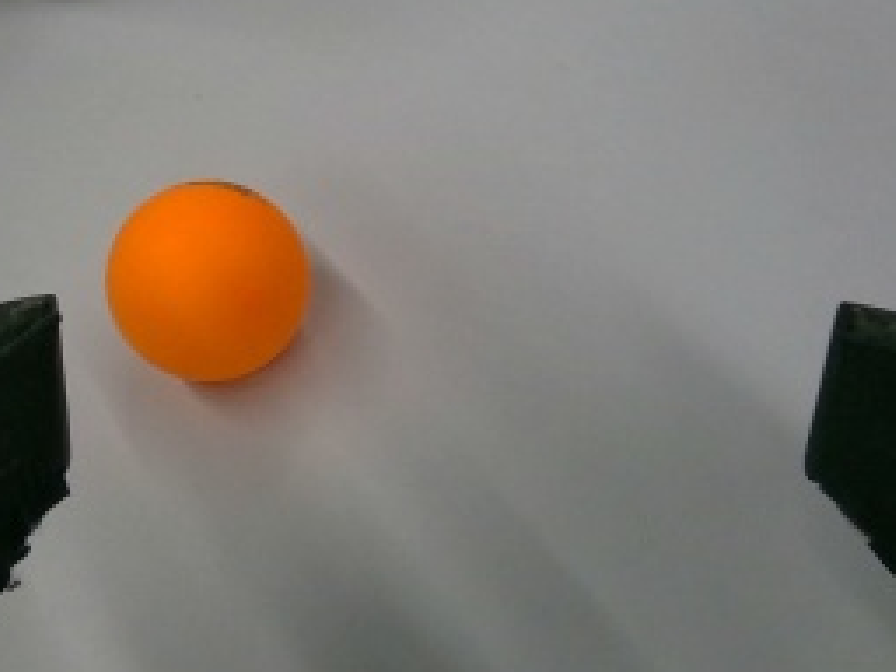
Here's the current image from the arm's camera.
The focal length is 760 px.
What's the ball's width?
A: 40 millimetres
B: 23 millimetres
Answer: A: 40 millimetres
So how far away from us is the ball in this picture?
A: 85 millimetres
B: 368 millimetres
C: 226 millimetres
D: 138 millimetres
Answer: D: 138 millimetres
